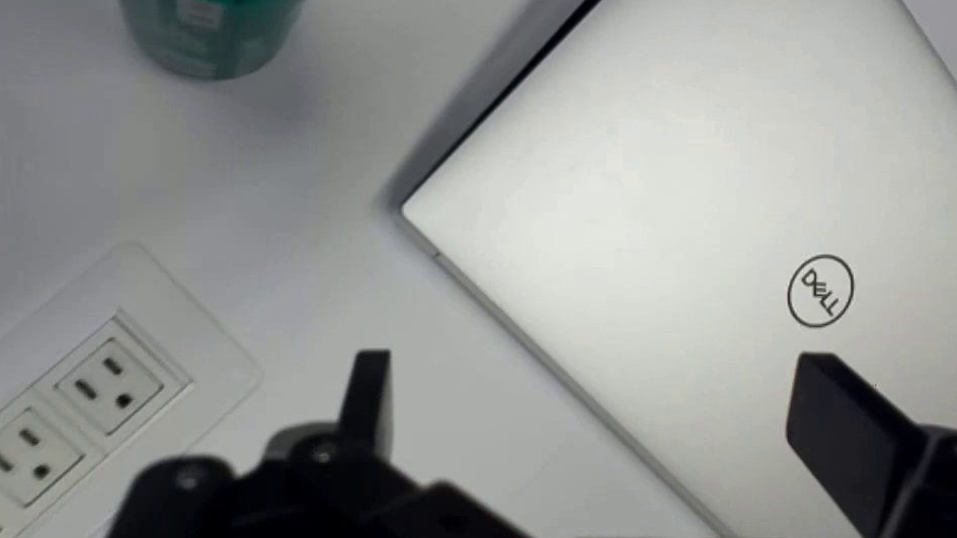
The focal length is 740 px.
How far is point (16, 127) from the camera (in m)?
0.27
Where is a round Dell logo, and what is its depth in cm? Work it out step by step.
Pixel: (819, 292)
Edges: (820, 254), (820, 327)
Size in the image = 327 - 254 = 73 px
Actual size ≈ 3.7 cm
Distance from the camera = focal length * actual size / size in the image = 740 * 3.7 / 73 = 37.5 cm
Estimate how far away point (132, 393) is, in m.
0.29
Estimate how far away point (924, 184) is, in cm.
39.8
